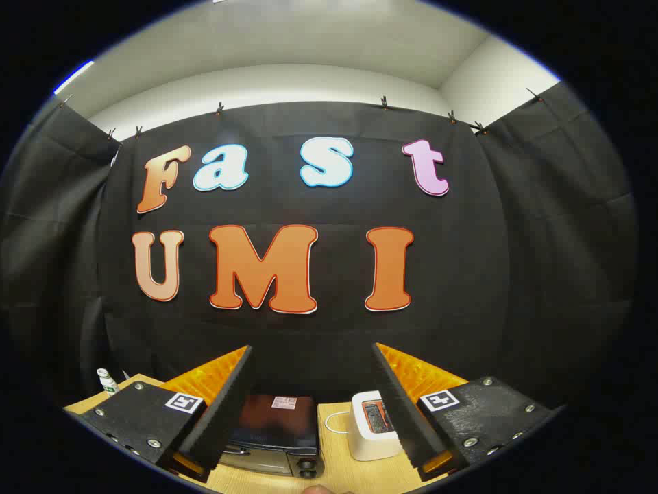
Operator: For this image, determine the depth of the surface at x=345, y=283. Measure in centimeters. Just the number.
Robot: 64.8
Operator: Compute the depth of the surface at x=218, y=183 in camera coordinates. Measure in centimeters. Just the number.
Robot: 67.9
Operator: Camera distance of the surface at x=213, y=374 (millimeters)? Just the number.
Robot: 89
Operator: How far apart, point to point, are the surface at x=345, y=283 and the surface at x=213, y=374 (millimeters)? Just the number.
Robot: 571
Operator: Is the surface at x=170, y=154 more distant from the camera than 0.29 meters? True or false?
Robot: True
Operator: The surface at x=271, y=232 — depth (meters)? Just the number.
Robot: 0.659
